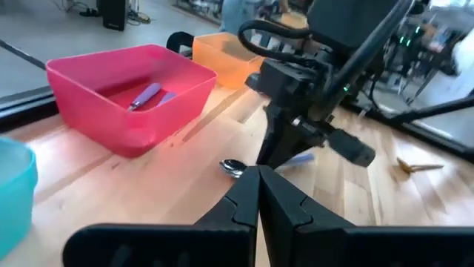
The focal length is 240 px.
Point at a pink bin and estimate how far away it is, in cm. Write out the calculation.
Pixel: (99, 80)
Opposite edges: (60, 113), (210, 90)
Apparent span = √((210 − 60)² + (113 − 90)²) = 152 px
Real span ≈ 18.7 cm
Distance = focal length × real span ÷ apparent span = 240 × 18.7 ÷ 152 = 29.5 cm
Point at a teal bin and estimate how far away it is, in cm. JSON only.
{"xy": [22, 158], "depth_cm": 15.7}
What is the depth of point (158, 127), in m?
0.276
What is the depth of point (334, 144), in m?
0.230
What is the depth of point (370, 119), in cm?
62.9
